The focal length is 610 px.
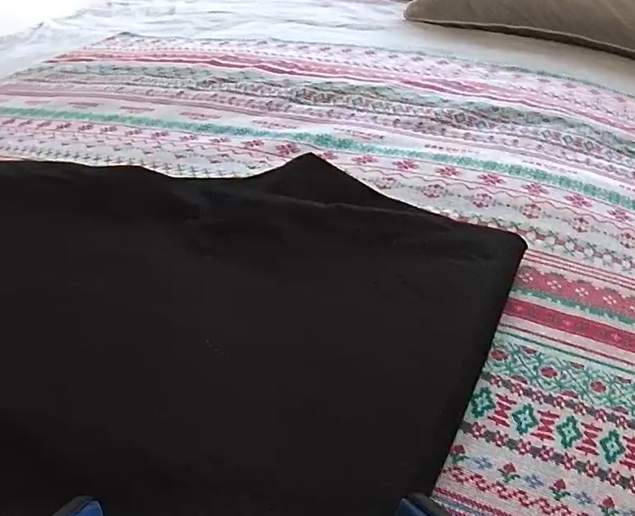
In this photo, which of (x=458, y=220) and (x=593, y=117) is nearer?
(x=458, y=220)

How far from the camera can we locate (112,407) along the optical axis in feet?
0.615

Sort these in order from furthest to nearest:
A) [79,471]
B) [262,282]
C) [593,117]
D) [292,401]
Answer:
1. [593,117]
2. [262,282]
3. [292,401]
4. [79,471]

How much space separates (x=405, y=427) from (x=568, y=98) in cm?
45.9

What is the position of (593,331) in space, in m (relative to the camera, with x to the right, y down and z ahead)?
(0.124, 0.029, 0.251)

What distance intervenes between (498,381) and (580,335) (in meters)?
0.055

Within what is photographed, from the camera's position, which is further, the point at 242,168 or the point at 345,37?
the point at 345,37

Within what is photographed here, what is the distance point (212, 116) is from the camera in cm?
48.7

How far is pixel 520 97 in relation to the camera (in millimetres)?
530

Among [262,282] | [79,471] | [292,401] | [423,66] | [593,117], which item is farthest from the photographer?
[423,66]

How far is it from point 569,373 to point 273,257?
14.1cm

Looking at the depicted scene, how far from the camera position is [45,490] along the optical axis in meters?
0.155

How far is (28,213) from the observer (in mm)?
318

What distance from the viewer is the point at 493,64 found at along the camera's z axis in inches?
24.85

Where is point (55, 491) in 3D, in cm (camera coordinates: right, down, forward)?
(-7.6, 6.7, 15.5)

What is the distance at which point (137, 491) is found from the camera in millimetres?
159

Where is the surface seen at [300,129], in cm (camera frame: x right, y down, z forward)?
(-1.2, -9.9, 45.7)

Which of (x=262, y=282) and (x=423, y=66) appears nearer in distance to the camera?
(x=262, y=282)

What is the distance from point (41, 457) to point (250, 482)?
0.066 m

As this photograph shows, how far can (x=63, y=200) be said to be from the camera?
32.7 cm

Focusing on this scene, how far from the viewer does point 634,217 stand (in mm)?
342

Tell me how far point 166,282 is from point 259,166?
153mm

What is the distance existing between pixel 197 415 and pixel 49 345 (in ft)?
0.227
